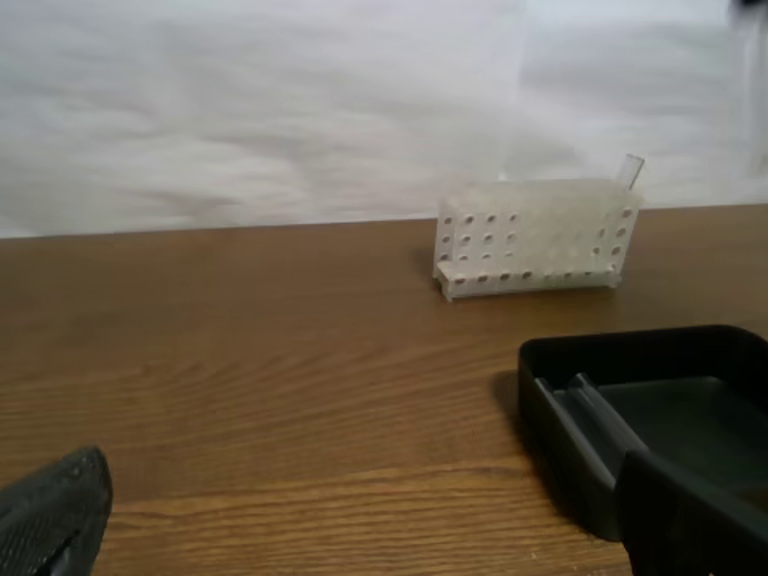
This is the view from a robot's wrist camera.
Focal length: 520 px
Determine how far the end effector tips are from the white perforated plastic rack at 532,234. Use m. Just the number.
0.416
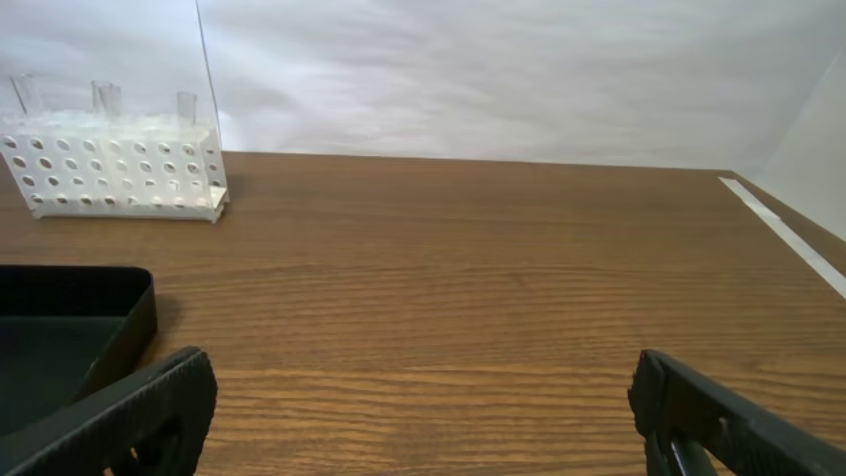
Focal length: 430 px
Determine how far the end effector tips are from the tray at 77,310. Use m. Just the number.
0.336
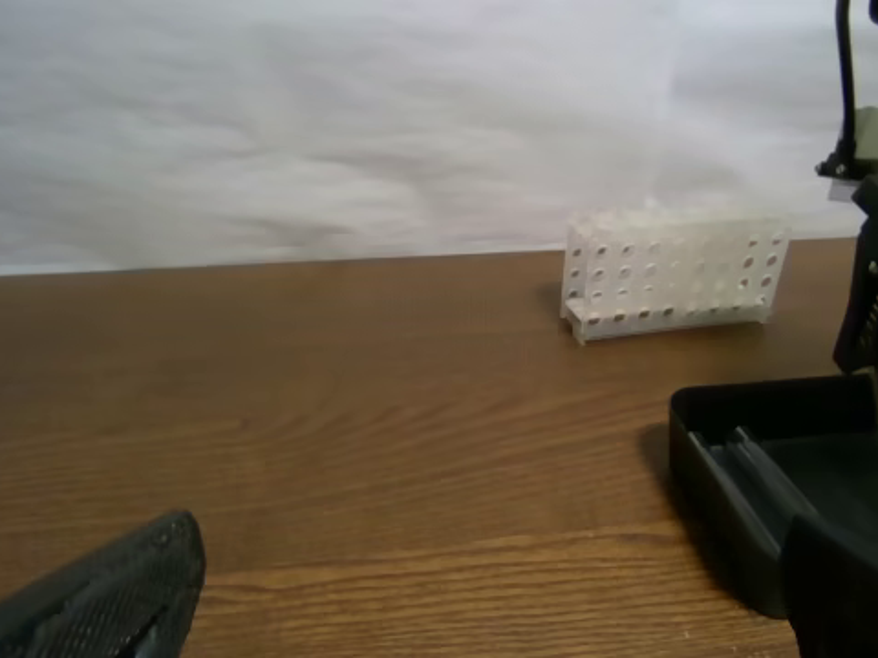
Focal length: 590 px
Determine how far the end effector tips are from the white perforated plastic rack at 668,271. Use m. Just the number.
0.411
